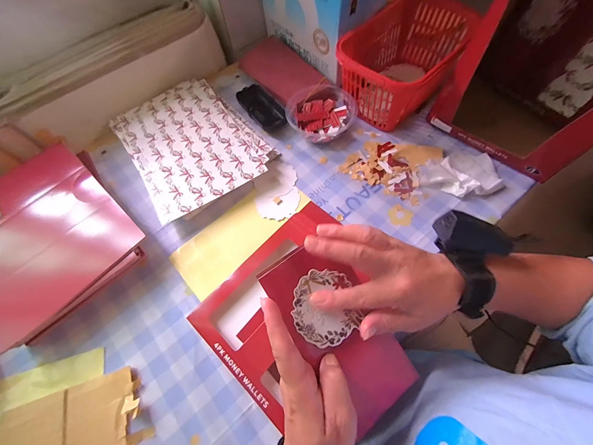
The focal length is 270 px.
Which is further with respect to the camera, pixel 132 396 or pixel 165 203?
pixel 165 203

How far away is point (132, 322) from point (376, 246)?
0.330m

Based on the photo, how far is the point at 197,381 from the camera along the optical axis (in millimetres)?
326

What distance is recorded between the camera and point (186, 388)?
32.4 cm

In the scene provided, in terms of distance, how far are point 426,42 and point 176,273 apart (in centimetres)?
59.3

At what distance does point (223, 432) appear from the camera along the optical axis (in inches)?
11.86

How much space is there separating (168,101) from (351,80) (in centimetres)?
33.7

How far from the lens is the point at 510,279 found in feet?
0.970

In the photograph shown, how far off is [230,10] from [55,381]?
2.105ft

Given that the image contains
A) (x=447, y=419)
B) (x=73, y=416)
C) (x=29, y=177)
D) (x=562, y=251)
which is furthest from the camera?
(x=562, y=251)

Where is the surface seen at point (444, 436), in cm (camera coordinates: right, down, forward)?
(12.6, 18.2, 22.9)

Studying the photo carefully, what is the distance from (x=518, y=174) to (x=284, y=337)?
1.439ft

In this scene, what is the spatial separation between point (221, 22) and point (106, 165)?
0.351 metres

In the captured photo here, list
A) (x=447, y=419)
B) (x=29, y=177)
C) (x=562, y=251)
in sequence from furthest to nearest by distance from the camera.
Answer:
(x=562, y=251), (x=29, y=177), (x=447, y=419)

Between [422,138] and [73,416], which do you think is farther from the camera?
[422,138]

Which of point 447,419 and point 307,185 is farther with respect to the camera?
point 307,185

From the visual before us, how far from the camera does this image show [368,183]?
1.390ft

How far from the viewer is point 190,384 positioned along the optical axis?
32.6 cm

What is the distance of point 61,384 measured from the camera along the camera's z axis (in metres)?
0.334

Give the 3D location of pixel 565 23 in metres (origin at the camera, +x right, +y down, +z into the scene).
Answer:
(0.394, -0.292, 0.384)

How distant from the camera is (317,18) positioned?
438 millimetres

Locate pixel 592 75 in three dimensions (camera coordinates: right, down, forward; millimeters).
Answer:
(431, -214, 382)

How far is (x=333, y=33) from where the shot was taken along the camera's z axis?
0.433m
